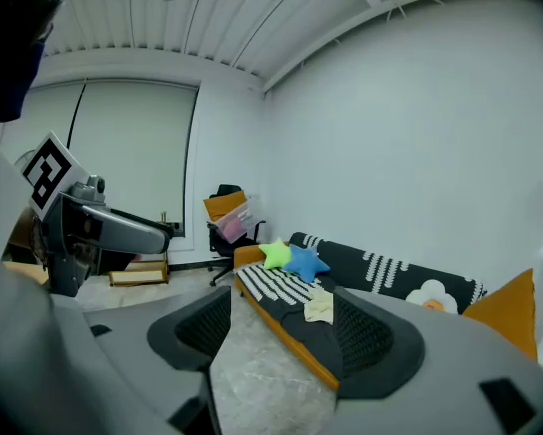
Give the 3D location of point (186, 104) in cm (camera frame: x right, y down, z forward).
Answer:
(-116.5, -151.3, 162.1)

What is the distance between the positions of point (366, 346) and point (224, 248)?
1.563 meters

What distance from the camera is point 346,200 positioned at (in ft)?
3.654

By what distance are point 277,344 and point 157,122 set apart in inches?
102.93

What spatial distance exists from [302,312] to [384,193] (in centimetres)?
91.1

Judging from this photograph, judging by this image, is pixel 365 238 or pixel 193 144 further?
pixel 193 144

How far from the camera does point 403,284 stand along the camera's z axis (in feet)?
2.158

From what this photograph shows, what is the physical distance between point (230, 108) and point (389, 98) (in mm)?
1879

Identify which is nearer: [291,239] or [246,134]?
[291,239]

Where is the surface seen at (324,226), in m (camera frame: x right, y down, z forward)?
(0.471, 0.081, 1.298)

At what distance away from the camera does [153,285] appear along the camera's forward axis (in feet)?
4.300

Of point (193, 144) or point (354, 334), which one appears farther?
point (193, 144)

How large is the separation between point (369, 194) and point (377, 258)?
0.451 m

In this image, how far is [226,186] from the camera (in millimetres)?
1869

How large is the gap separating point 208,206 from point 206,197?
264mm

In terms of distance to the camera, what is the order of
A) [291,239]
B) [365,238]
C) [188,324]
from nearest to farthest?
1. [188,324]
2. [365,238]
3. [291,239]

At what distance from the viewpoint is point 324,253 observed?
1189mm

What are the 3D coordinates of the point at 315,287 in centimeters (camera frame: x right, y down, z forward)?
(30.0, 48.6, 96.8)

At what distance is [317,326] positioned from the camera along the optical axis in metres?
0.618

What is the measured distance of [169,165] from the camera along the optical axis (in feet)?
5.399

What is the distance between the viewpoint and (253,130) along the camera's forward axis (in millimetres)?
1987

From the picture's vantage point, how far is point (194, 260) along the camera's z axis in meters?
1.822

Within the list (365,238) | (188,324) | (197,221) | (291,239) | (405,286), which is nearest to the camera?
(188,324)
